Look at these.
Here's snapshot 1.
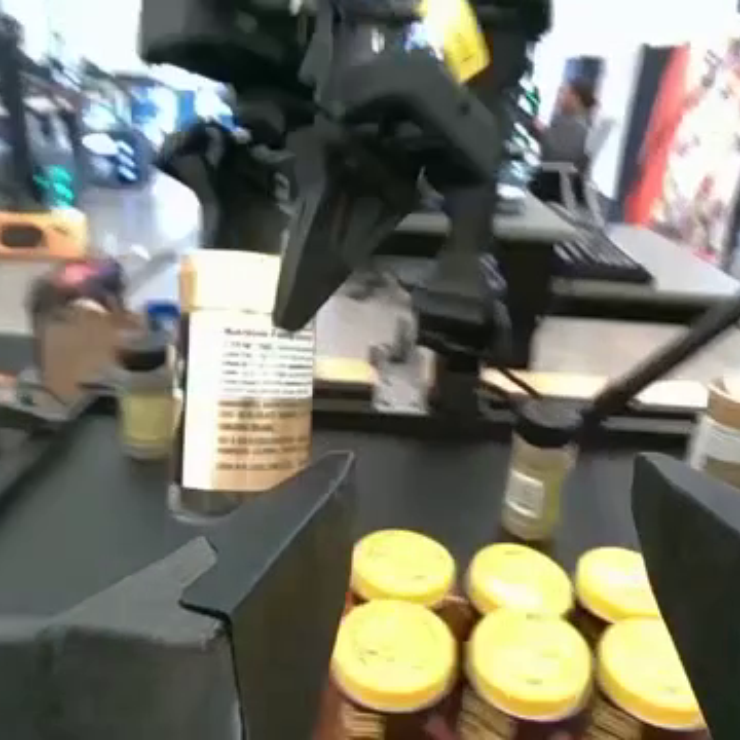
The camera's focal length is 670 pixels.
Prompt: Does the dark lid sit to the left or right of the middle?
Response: Right.

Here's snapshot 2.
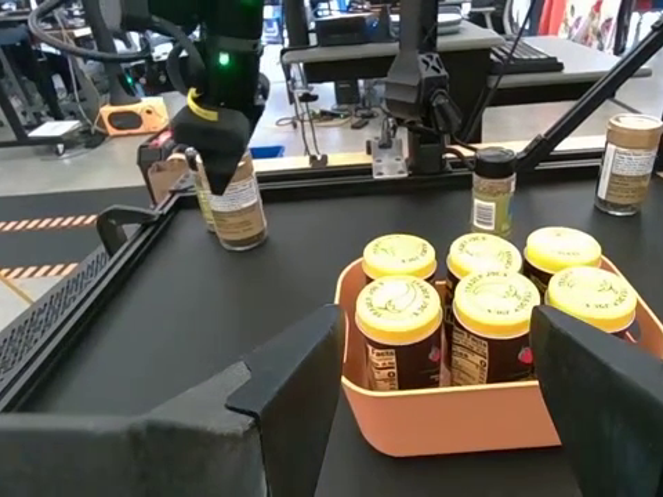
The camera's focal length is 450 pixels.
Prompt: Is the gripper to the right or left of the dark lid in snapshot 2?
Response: Left.

